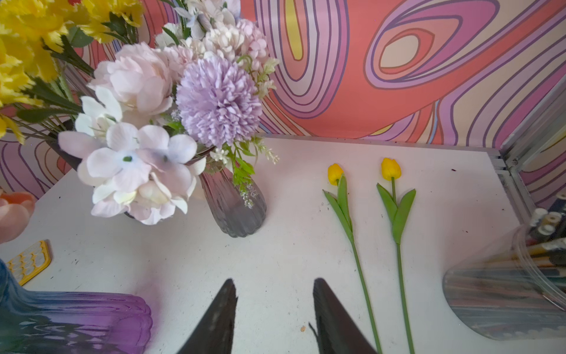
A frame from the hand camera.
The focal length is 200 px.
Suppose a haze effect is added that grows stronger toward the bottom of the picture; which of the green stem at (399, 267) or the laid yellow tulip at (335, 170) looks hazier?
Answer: the green stem
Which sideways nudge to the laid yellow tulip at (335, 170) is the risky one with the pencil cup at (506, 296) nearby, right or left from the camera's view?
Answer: right
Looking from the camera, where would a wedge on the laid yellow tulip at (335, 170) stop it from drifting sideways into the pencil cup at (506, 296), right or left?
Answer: right
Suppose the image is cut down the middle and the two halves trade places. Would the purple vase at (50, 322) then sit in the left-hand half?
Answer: no
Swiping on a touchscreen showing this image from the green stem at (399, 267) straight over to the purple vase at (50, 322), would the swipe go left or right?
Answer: left
